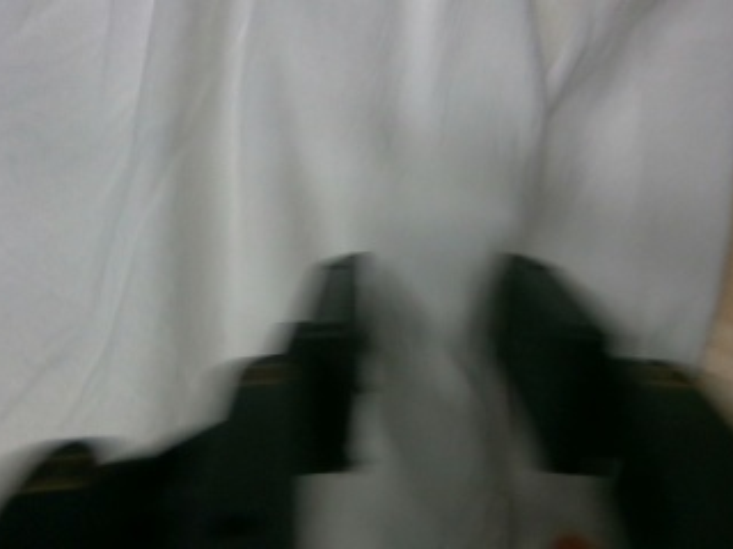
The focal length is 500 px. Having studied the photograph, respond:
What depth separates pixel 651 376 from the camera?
69 millimetres

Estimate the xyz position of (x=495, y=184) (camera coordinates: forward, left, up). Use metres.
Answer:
(0.137, -0.036, 0.025)

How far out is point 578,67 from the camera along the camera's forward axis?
146 mm

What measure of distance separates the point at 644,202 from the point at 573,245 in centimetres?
2.1

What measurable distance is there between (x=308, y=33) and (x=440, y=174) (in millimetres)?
79

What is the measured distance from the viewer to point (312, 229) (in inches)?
6.11

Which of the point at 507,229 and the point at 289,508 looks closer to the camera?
the point at 289,508

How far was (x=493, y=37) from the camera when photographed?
6.21 inches

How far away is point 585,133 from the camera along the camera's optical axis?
0.458ft

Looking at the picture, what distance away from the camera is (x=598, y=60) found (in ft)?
0.48

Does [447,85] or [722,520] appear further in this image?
[447,85]

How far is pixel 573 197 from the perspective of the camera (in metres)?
0.13

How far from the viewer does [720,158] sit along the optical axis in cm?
12.1

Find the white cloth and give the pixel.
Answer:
(129, 172)

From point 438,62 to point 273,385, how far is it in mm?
130

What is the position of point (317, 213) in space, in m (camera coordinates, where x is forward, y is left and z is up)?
(0.158, 0.015, 0.019)

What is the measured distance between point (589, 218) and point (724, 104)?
0.04m
